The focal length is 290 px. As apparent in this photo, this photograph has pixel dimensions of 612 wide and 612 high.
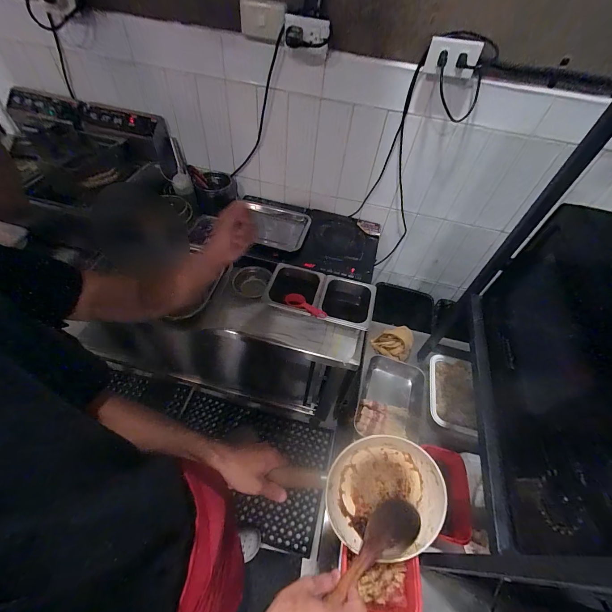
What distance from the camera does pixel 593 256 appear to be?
1.482 feet

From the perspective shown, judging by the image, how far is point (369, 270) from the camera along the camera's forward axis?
3.299 feet

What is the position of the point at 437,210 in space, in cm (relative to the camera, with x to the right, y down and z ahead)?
(48.5, -35.4, 108.1)

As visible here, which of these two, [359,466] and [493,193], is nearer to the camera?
[359,466]

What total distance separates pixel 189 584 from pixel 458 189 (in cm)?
122.3

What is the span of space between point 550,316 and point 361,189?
75.3 centimetres

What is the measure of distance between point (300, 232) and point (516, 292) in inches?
27.83

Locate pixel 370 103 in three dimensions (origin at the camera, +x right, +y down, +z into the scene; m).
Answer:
(0.188, -0.589, 0.852)

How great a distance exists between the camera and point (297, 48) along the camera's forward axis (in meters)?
0.77

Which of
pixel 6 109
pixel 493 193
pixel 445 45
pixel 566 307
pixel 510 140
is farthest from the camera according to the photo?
pixel 6 109

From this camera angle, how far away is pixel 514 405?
21.39 inches

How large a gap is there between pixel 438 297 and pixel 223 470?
1181mm

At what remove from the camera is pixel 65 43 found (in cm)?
117.5

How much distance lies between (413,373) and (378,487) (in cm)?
34.9

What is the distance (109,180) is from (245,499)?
56.03 inches

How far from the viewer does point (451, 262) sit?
1.23 metres

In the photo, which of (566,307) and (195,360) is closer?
(566,307)

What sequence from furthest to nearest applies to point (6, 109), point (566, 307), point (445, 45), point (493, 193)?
point (6, 109)
point (493, 193)
point (445, 45)
point (566, 307)

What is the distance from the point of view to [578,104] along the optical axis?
72.9 centimetres

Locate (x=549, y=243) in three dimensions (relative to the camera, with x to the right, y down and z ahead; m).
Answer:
(0.398, -0.103, 0.479)

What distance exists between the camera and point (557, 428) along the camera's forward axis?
49.1 cm

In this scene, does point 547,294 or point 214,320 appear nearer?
point 547,294

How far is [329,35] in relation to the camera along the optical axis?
2.388ft
